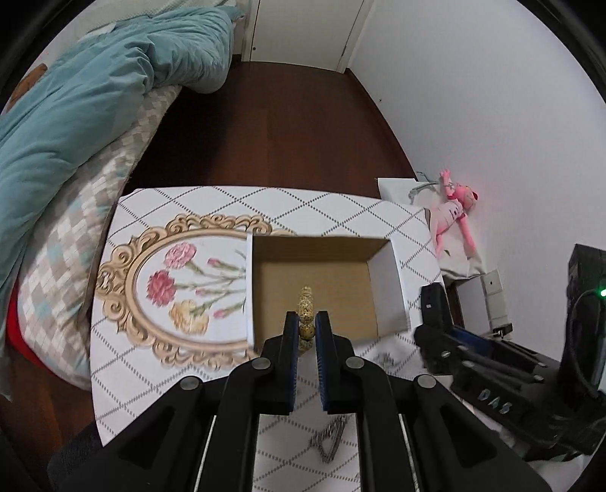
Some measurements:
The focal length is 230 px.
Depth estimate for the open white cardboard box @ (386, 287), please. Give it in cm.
29.1 cm, roughly.

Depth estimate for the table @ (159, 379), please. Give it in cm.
21.6 cm, roughly.

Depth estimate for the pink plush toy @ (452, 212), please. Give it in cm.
70.5 cm, roughly.

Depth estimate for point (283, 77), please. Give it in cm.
135.3 cm, roughly.

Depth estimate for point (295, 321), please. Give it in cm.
11.6 cm, roughly.

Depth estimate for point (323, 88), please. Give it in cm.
137.7 cm, roughly.

